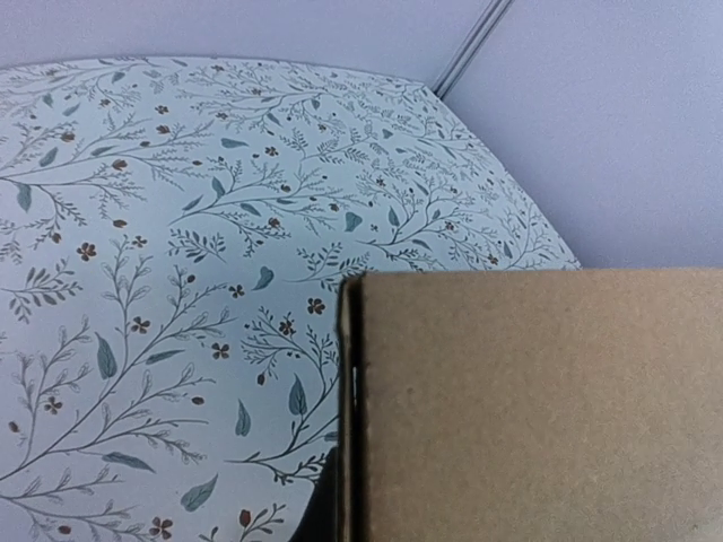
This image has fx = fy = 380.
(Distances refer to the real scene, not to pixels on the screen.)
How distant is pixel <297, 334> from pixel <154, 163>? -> ~8.7 inches.
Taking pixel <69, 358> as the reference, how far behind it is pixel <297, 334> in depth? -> ~3.8 inches.
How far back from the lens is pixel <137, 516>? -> ~6.8 inches.
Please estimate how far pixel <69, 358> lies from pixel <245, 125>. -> ~12.9 inches.
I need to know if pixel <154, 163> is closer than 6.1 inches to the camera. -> No.
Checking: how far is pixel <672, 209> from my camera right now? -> ~20.6 inches.
